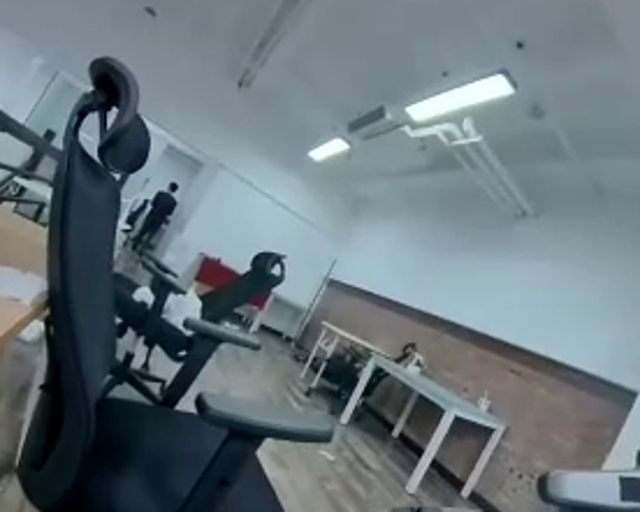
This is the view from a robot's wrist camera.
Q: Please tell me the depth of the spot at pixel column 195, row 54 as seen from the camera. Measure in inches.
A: ~214.8 in
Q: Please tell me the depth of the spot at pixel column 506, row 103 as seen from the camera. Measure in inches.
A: ~111.6 in
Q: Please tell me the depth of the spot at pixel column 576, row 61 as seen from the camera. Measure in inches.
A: ~81.9 in
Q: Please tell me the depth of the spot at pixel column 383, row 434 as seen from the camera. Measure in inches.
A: ~127.9 in
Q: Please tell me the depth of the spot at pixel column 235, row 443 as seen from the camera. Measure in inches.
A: ~21.2 in
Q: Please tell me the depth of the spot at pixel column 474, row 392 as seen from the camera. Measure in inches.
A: ~112.4 in
